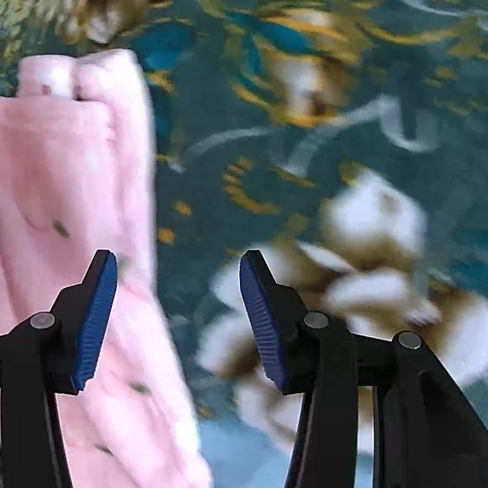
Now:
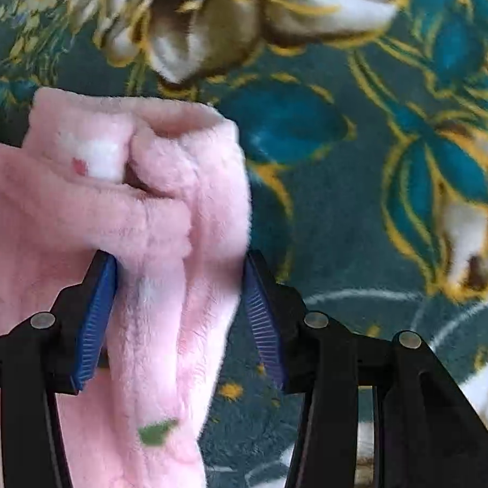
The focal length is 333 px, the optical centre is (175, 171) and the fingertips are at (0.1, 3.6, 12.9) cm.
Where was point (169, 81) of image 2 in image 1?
[100, 43]
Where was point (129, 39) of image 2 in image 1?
[76, 25]
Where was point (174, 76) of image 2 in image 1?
[103, 39]
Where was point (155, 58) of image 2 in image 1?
[92, 32]
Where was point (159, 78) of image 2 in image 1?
[95, 43]
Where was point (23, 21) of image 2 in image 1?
[9, 31]
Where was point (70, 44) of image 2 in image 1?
[42, 37]
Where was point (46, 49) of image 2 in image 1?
[27, 45]
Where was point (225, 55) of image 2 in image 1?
[129, 17]
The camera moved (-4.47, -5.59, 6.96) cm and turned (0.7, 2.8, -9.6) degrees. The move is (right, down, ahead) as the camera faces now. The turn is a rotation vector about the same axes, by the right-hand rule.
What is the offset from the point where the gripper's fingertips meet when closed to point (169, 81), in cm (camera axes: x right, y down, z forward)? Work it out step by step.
Match in image 1: (100, 43)
Lens distortion: too large to triangulate
Estimated depth ≈ 14.7 cm
Right of the camera = (x - centre x) · depth / focal length = (169 - 175) · 14.7 / 333 = -0.3 cm
Down from the camera = (y - centre y) · depth / focal length = (81 - 171) · 14.7 / 333 = -4.0 cm
Offset = (right, down, depth) - fingertips = (-0.3, -4.0, 14.7) - (0.1, 3.6, 12.9) = (-0.4, -7.6, 1.8) cm
Is that point where the fingertips would close? no
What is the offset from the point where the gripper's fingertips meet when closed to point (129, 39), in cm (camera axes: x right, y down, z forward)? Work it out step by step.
Match in image 1: (76, 25)
Lens distortion: too large to triangulate
Estimated depth ≈ 16.1 cm
Right of the camera ≈ -2.4 cm
Down from the camera ≈ -6.8 cm
Offset = (right, down, depth) - fingertips = (-2.4, -6.8, 16.1) - (0.1, 3.6, 12.9) = (-2.5, -10.4, 3.2) cm
Is that point where the fingertips would close? no
